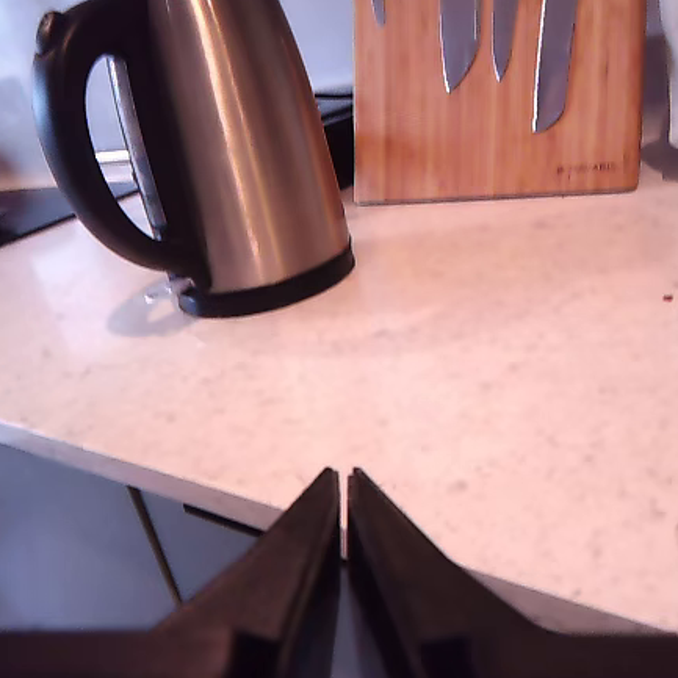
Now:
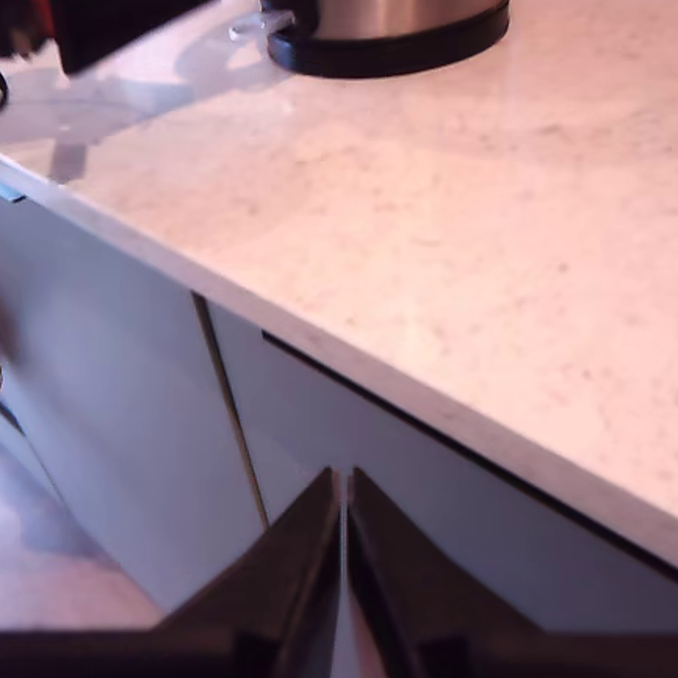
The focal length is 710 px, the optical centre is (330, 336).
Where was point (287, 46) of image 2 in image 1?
[191, 300]
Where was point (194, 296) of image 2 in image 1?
[131, 491]
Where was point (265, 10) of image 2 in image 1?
[171, 279]
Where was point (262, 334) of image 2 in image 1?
[183, 507]
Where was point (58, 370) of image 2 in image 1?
[16, 600]
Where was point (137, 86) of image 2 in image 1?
[78, 344]
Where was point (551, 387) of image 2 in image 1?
hidden
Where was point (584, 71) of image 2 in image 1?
[405, 289]
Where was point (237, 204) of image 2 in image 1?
[158, 416]
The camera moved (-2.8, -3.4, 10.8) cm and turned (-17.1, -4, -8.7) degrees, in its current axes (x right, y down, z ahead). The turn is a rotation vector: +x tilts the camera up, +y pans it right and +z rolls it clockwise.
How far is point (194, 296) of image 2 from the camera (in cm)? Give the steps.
Match in image 1: (131, 491)
Lens distortion: small
Corrected for the turn = (131, 491) rotated by (17.1, 4, 8.7) degrees = (181, 249)
Disparity in y = 249 − 296 = -47 px
Pixels from centre = 249 − 336 = -87 px
Depth = (focal length × move down − pixels from centre × move ahead) / disparity = (710 × (-3.4) − (-87) × 10.8) / (-47) = (-2414 − (-939.6)) / (-47) = -1474.4 / (-47) = 31.4 cm
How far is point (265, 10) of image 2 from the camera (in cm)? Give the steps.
Match in image 1: (171, 279)
Lens distortion: small
Corrected for the turn = (171, 279) rotated by (17.1, 4, 8.7) degrees = (240, 35)
Disparity in x = 240 − 265 = -25 px
Pixels from centre = 240 − 330 = -90 px
Depth = (focal length × move right − pixels from centre × move ahead) / disparity = (710 × (-2.8) − (-90) × 10.8) / (-25) = (-1988 − (-972)) / (-25) = -1016 / (-25) = 40.6 cm
